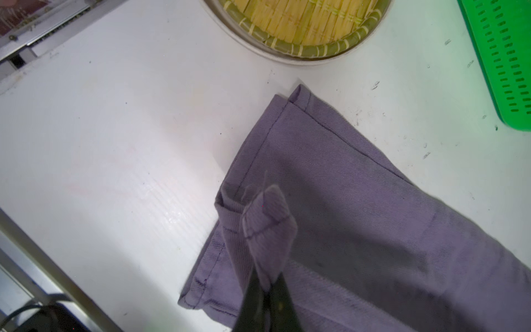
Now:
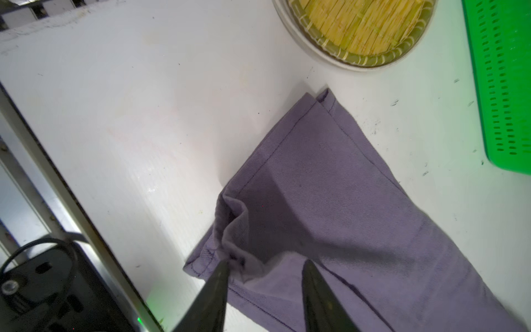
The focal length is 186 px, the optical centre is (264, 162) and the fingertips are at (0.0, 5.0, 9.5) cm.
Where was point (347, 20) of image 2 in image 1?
[299, 9]
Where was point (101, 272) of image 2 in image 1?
[90, 327]
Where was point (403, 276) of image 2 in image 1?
[417, 272]
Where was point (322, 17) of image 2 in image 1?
[268, 15]
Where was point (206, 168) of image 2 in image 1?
[176, 203]
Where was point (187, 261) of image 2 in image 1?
[181, 294]
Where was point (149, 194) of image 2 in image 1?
[122, 241]
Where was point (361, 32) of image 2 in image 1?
[318, 18]
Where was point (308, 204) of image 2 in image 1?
[303, 213]
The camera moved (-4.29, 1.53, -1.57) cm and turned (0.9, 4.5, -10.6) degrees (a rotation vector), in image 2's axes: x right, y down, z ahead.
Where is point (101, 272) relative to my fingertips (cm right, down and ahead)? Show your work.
In image 1: (90, 327)
Lens distortion: small
Without the rotation = (90, 327) rotated by (-0.9, -4.5, 10.6) degrees = (26, 307)
Disparity in x = 26 - 101 = -75 px
Pixels from centre = 26 - 264 = -238 px
Depth = (focal length * move right - pixels from centre * move ahead) / disparity = (186 * (-4.29) - (-238) * (-1.57)) / (-75) = (-797.94 - 373.66) / (-75) = -1171.6 / (-75) = 15.6 cm
Right of the camera ~ -13.7 cm
Down from the camera ~ 8.7 cm
Offset = (right, down, depth) - fingertips = (-13.7, 8.7, 15.6) - (0.0, 5.0, 9.5) = (-13.7, 3.7, 6.1) cm
Is that point where the fingertips would close? no
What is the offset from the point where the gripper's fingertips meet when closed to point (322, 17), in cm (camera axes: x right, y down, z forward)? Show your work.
In image 1: (268, 15)
Lens distortion: small
Without the rotation = (268, 15) rotated by (-0.9, -4.5, 10.6) degrees = (280, 22)
Disparity in x = 280 - 322 = -42 px
Pixels from centre = 280 - 264 = 16 px
Depth = (focal length * move right - pixels from centre * move ahead) / disparity = (186 * (-4.29) - 16 * (-1.57)) / (-42) = (-797.94 - (-25.12)) / (-42) = -772.82 / (-42) = 18.4 cm
Right of the camera ~ 5.8 cm
Down from the camera ~ -13.5 cm
Offset = (right, down, depth) - fingertips = (5.8, -13.5, 18.4) - (0.0, 5.0, 9.5) = (5.8, -18.5, 8.9) cm
Is that point where the fingertips would close? no
